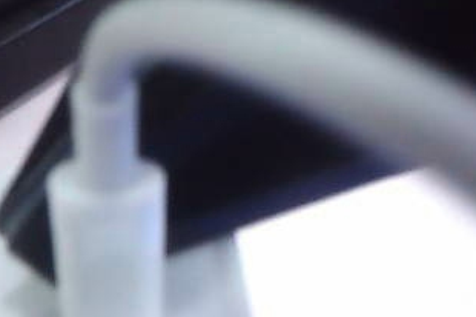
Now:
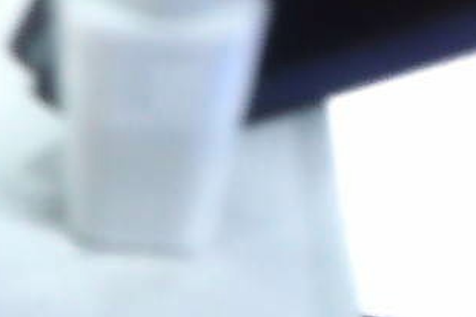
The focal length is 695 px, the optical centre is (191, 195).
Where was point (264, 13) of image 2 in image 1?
moved
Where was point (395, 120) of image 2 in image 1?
[352, 218]
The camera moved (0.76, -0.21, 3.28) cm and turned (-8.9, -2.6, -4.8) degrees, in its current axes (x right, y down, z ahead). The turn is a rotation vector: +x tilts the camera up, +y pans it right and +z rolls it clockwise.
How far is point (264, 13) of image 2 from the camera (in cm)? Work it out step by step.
In image 1: it moved, so can't triangulate
Depth ~ 5.5 cm
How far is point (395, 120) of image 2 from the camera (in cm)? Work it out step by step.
In image 1: (352, 218)
Lens distortion: small
With the camera's turn undone = (352, 218) rotated by (8.9, 2.6, 4.8) degrees = (389, 124)
Disparity in x = 389 - 395 = -6 px, too small to triangulate
Depth ~ 23.0 cm
